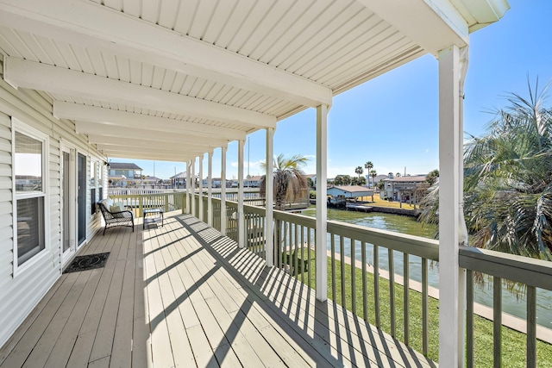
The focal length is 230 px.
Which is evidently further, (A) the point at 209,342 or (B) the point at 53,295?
(B) the point at 53,295

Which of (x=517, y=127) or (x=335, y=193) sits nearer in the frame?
(x=517, y=127)

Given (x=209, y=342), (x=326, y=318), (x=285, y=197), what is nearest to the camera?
(x=209, y=342)

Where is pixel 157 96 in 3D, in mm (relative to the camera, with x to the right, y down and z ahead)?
(-1485, -1101, 2887)

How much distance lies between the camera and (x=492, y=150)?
3080 millimetres

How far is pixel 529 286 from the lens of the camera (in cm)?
135

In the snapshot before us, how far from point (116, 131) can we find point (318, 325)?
5001 mm

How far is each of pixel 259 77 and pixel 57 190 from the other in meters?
3.43

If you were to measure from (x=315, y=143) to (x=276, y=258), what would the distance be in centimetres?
209

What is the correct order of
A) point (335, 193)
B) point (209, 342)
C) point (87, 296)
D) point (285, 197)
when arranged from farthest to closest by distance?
point (335, 193)
point (285, 197)
point (87, 296)
point (209, 342)

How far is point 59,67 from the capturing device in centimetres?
234

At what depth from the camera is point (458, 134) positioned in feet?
5.21

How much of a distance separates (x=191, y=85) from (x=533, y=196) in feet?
13.3

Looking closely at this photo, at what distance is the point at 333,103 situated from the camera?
2.88 meters

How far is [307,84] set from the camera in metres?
2.60

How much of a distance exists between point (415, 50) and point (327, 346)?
263 centimetres

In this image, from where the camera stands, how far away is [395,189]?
90.5ft

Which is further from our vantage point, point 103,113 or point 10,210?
point 103,113

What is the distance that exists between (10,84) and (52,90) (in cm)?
28

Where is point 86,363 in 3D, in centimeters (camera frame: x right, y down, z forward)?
(-147, 139, 179)

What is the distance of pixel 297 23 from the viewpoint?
171cm

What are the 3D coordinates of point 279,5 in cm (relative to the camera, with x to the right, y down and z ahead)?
(2, -119, 154)

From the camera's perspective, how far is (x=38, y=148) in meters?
2.87
